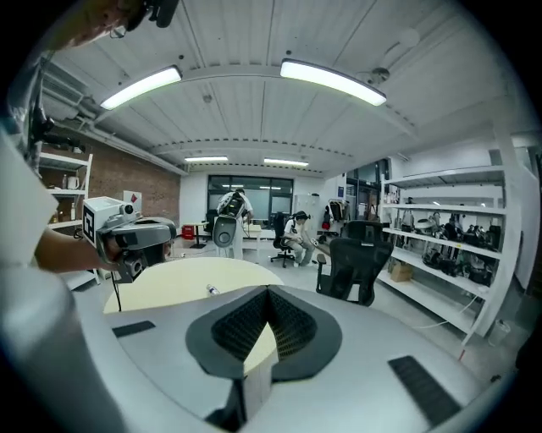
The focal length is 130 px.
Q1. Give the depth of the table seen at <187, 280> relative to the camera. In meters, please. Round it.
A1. 0.73 meters.

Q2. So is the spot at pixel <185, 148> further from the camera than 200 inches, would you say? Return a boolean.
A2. False

